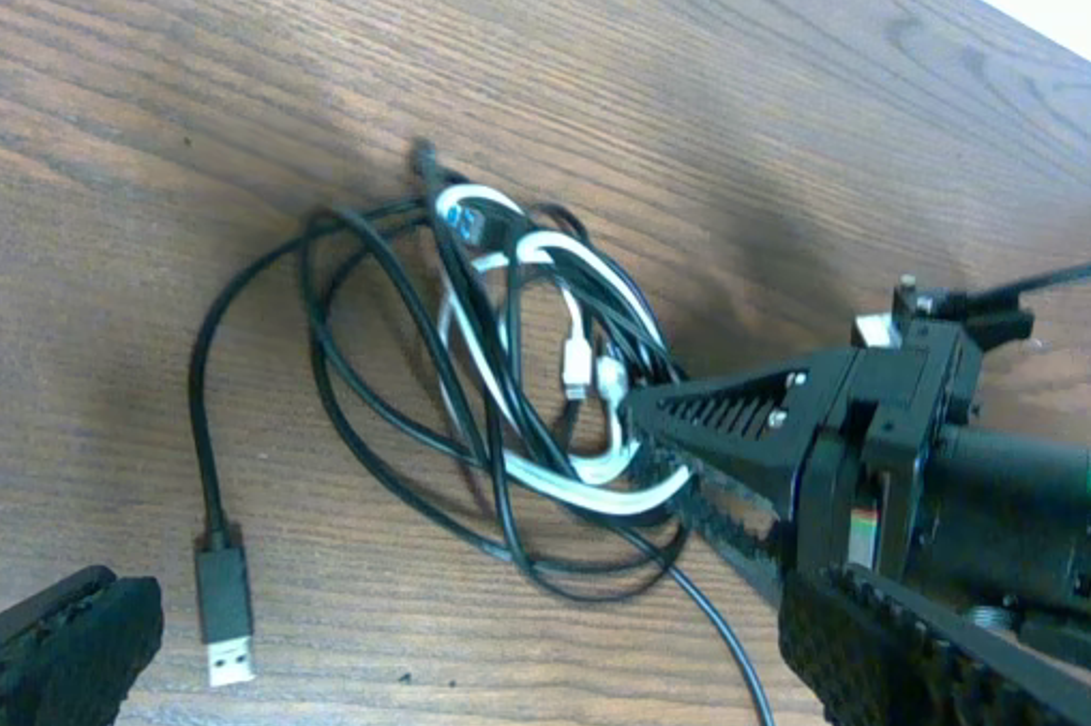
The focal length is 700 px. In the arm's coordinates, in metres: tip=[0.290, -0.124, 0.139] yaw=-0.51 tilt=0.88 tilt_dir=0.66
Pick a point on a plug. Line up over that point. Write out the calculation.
Plug: pixel (219, 564)
Going straight down, the gripper lands at: (272, 606)
Offset right in the image ≈ -0.017 m
Offset up in the image ≈ 0.012 m
Image right, in the arm's axes = (cos(yaw), sin(yaw)) = (cos(-0.51), sin(-0.51)) = (0.873, -0.488)
Image up, in the arm's axes = (-sin(yaw), cos(yaw)) = (0.488, 0.873)
Move = offset right × image right + offset up × image up = -0.017 × (0.873, -0.488) + 0.012 × (0.488, 0.873) = (-0.009, 0.019) m
New position = tip + move = (0.290, -0.124) + (-0.009, 0.019) = (0.281, -0.105) m
Length of the move = √((-0.009)² + 0.019²) = 0.021 m
Lined up to begin with (within 0.02 m)? 0.021 ≥ 0.02, so no
